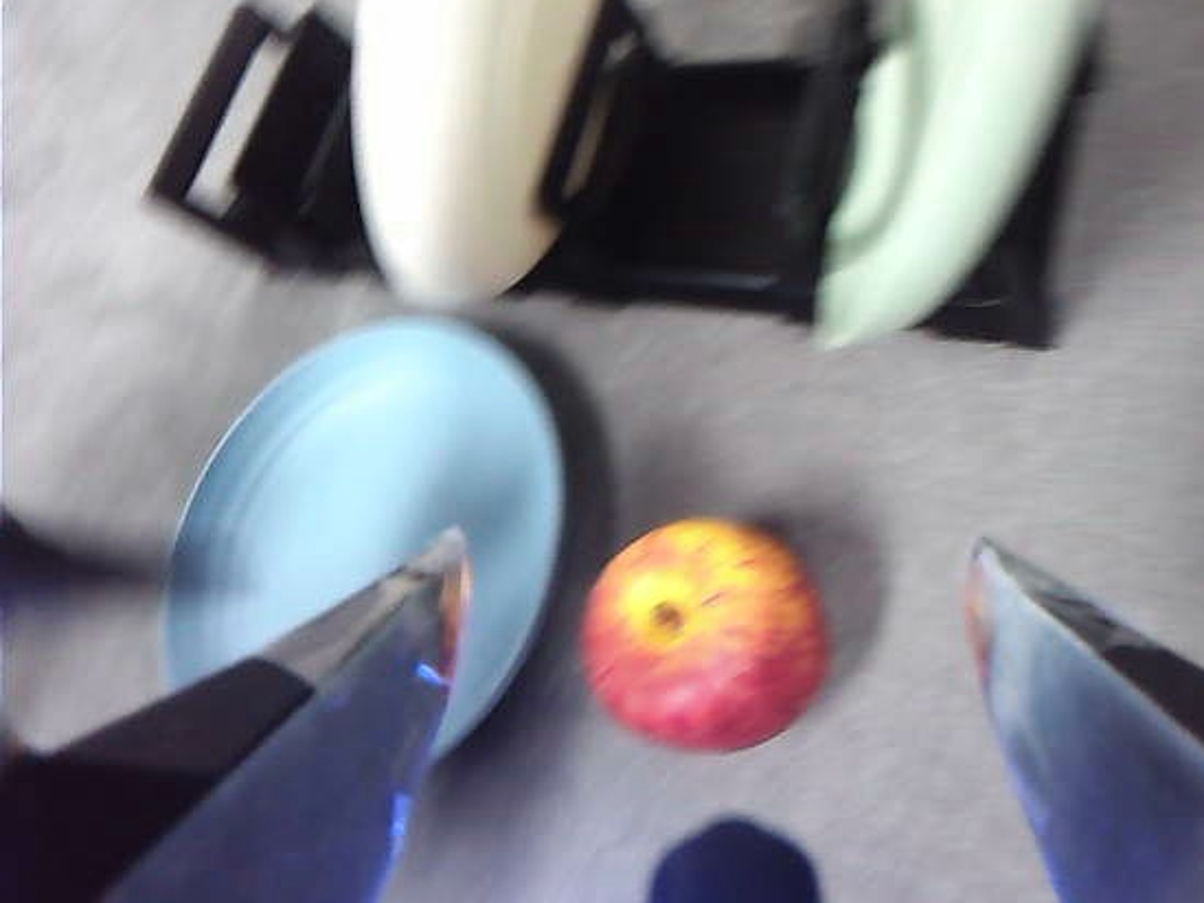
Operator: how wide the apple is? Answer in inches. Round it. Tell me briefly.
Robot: 3 inches or so.
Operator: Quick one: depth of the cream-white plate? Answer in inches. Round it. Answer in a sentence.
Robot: It's about 11 inches away.
